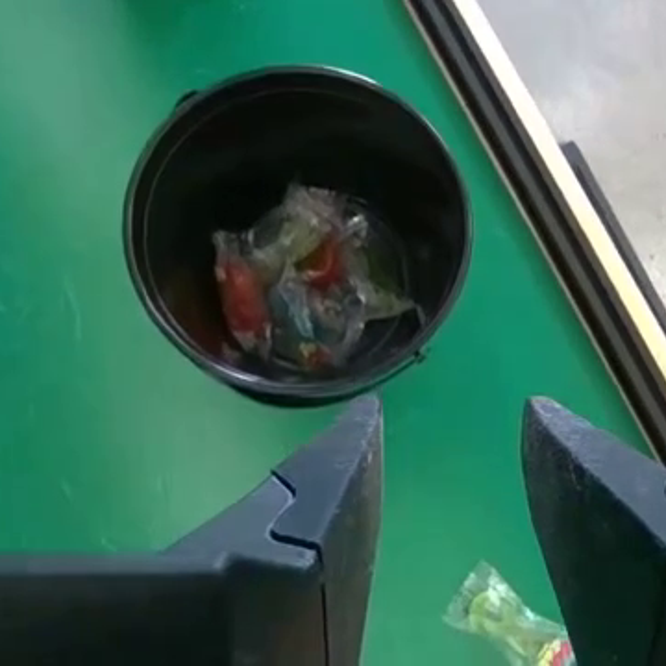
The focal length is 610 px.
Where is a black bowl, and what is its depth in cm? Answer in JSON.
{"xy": [304, 126], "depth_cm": 30.2}
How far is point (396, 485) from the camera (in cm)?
35.4
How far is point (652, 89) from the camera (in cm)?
134.6
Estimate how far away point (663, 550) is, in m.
0.060
